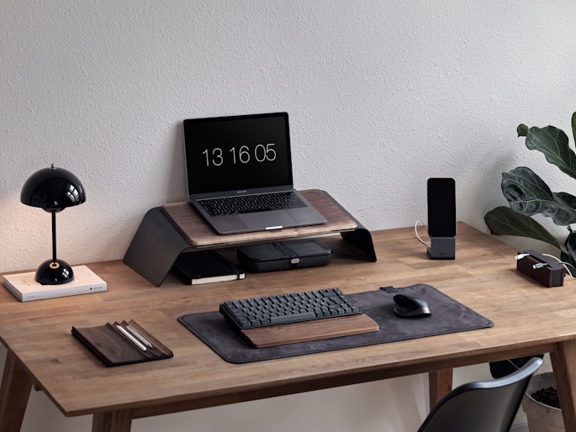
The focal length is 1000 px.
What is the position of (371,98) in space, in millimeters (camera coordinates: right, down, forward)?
(241, -339, 2888)

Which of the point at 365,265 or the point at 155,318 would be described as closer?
the point at 155,318

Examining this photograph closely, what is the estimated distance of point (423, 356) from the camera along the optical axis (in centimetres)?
209

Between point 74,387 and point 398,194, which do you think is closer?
point 74,387

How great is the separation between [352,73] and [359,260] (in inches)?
21.3

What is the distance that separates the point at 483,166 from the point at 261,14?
863 mm

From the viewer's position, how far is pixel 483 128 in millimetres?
3044

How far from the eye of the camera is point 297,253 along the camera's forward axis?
8.65 feet

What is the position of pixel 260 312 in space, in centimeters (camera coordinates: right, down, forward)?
(-6, 21, 223)

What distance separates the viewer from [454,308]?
237cm

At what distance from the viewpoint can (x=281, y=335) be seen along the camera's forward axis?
84.3 inches

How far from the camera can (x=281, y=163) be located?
2.79 meters

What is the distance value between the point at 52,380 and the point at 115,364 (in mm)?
129

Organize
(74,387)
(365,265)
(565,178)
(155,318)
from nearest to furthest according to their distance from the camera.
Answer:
(74,387)
(155,318)
(365,265)
(565,178)

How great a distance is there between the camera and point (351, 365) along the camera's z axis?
2039 millimetres

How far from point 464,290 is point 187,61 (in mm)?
939

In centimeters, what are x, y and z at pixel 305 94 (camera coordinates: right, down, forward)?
(5, -34, 281)

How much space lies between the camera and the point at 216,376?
77.3 inches

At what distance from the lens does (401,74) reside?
2.90 m

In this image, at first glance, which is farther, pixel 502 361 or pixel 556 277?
pixel 502 361

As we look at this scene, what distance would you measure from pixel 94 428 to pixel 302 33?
4.22 feet

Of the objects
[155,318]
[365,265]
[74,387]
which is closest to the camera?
[74,387]

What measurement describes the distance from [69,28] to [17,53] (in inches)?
5.6
